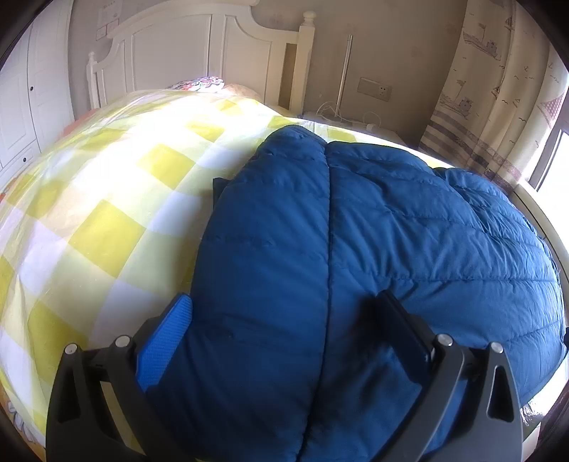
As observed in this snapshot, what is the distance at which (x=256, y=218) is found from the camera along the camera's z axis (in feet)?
0.428

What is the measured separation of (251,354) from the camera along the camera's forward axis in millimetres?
90

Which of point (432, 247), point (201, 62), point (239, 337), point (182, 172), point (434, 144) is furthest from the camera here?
point (201, 62)

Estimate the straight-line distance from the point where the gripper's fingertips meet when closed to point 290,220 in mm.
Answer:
43

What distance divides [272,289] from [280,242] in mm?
28

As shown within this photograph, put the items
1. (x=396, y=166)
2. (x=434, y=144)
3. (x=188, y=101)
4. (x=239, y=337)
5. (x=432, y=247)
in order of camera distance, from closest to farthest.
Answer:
1. (x=239, y=337)
2. (x=432, y=247)
3. (x=396, y=166)
4. (x=188, y=101)
5. (x=434, y=144)

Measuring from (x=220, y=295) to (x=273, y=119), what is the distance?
1.263ft

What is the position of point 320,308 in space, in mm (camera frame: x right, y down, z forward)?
(18, 37, 105)

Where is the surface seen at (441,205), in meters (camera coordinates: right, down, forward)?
(0.131, -0.023, 0.148)

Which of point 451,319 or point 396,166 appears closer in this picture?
point 451,319

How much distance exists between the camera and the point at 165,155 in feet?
0.727

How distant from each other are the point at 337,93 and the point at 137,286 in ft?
3.738

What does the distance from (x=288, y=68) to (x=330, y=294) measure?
43.53 inches

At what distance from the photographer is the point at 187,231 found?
178mm

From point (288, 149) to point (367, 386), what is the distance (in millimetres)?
190

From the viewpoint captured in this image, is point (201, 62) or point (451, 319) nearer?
point (451, 319)

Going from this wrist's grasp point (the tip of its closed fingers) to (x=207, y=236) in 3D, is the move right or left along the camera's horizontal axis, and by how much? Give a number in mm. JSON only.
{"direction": "left", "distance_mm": 46}

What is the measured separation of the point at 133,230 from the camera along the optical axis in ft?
0.532

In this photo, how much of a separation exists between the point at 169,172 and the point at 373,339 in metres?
0.244

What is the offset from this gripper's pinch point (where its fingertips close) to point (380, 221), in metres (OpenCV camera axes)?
(0.064, -0.043, 0.005)

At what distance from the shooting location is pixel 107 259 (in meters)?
0.134

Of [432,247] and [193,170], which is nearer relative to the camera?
[432,247]

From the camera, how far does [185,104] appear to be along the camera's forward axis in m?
0.303

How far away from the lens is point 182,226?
181 millimetres

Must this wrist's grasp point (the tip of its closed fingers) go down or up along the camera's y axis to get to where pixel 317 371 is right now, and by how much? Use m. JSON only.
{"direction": "down", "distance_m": 0.030}

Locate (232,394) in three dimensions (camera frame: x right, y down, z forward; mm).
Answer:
(-23, 72, 77)

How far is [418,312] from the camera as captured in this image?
102mm
